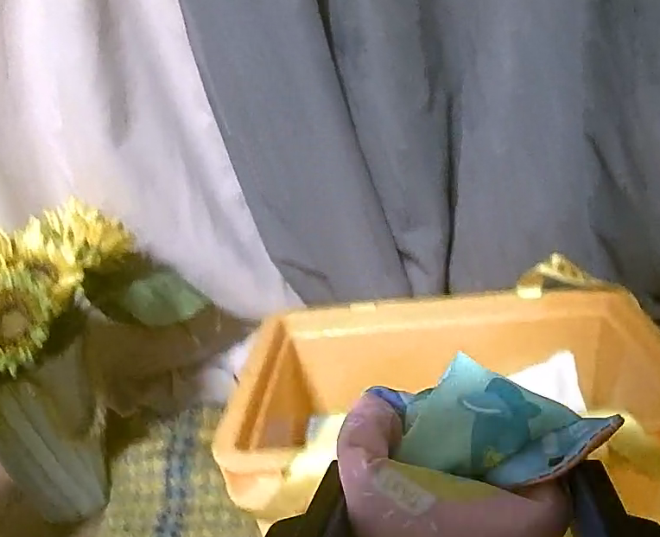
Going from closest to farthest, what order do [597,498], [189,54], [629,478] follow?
[597,498], [629,478], [189,54]

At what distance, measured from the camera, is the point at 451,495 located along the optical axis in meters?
0.09

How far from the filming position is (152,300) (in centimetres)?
46.8

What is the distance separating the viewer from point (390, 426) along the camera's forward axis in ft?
0.34

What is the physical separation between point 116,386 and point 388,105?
441 mm

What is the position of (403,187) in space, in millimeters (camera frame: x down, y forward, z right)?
(-70, 453, 62)

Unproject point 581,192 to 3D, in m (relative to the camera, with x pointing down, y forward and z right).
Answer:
(-0.070, 0.416, 0.211)

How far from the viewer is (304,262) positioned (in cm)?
52.4

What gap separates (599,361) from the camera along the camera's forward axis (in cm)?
39.2

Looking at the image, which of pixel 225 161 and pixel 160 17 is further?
pixel 225 161

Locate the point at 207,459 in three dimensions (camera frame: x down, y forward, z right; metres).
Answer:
(0.169, 0.460, -0.119)

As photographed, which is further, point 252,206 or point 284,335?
point 252,206

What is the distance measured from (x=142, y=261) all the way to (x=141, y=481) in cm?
20.6

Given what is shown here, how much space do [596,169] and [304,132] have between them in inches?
11.31

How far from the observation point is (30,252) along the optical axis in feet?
1.29

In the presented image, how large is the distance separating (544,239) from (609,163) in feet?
0.37

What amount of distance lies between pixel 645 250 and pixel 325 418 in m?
0.34

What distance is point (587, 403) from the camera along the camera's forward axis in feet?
1.35

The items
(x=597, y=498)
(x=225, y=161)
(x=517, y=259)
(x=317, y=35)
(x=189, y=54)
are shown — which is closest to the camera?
(x=597, y=498)

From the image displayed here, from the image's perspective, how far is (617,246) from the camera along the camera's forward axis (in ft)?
1.59

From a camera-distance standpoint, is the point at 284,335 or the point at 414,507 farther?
the point at 284,335

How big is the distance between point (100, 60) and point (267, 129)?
186mm

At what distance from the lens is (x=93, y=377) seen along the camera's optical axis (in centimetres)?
43.2
